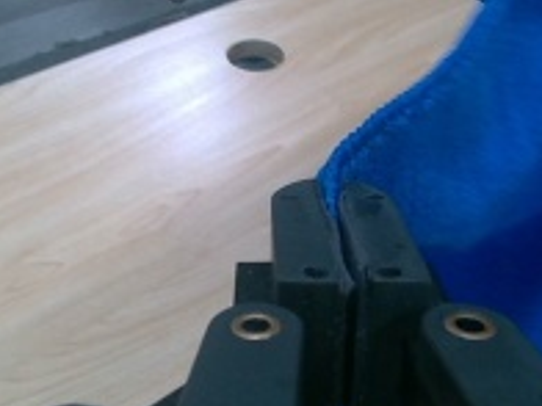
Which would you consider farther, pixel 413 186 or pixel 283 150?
pixel 283 150

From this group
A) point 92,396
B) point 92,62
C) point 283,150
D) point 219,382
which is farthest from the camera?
point 92,62

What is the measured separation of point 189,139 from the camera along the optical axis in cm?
43.2

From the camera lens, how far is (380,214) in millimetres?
98

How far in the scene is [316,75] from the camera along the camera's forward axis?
497 millimetres

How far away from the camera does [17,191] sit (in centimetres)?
38.7

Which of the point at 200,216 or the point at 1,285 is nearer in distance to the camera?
the point at 1,285

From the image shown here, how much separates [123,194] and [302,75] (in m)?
0.191

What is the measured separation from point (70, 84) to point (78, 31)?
4.000 ft

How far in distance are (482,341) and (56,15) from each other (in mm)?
1759

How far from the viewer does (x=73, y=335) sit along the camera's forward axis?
0.316 meters

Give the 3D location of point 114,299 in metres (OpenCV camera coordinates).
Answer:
(-0.087, 0.054, 0.333)

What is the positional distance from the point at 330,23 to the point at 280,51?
0.069 meters

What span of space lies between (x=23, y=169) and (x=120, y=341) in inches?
6.05

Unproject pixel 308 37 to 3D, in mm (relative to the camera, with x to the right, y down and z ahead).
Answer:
(33, -149, 538)

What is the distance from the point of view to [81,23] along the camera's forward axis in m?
1.609

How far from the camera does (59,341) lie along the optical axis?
0.313 metres

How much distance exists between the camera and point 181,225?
1.229 ft

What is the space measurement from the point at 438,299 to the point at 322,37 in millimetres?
487

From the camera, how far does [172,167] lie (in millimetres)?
410

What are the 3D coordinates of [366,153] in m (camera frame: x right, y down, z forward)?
(0.024, -0.012, 0.149)

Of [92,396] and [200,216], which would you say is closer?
[92,396]

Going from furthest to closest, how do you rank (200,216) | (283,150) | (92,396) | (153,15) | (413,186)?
(153,15), (283,150), (200,216), (92,396), (413,186)
